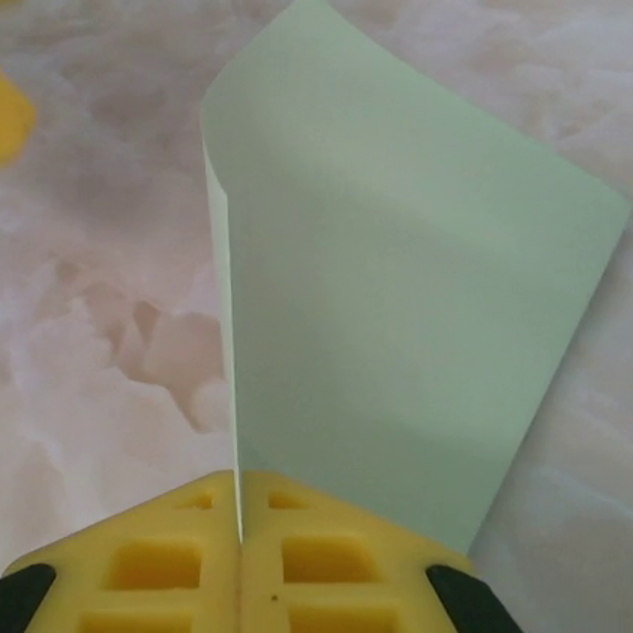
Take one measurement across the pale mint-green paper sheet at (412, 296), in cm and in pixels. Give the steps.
Real span ≈ 10.1 cm
Edge pixels: (210, 199), (556, 366)
Apparent span = sqrt((556 - 210)^2 + (366 - 199)^2) = 384 px
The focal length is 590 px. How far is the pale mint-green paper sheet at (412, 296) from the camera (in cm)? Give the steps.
Depth = focal length * real span / apparent span = 590 * 10.1 / 384 = 15.5 cm
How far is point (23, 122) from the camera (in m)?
0.113
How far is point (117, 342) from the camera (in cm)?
16.4
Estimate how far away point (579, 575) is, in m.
0.108
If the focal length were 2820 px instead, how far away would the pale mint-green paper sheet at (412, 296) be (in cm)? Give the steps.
Depth = focal length * real span / apparent span = 2820 * 10.1 / 384 = 74.2 cm
